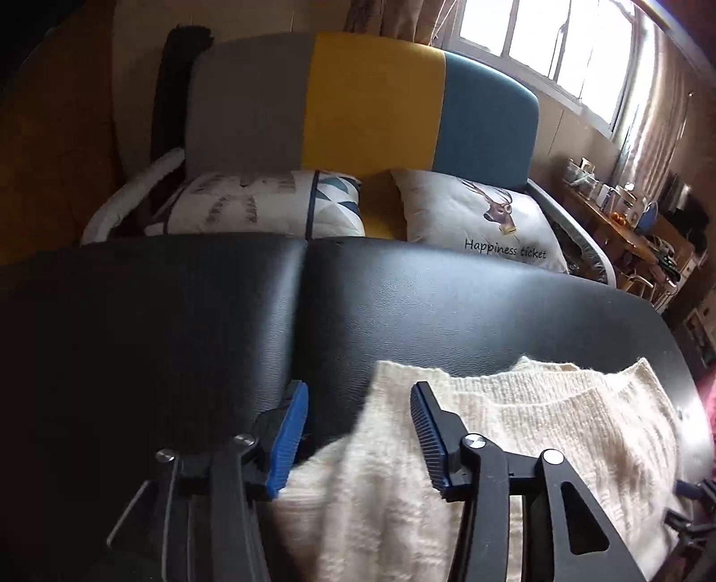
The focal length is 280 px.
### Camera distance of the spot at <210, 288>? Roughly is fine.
Around 24 cm

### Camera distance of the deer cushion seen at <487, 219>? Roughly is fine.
Around 61 cm

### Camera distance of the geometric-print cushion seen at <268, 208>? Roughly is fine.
Around 51 cm

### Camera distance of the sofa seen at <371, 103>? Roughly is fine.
Around 59 cm

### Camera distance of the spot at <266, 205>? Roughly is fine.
Around 51 cm

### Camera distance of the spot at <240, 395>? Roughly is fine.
Around 18 cm

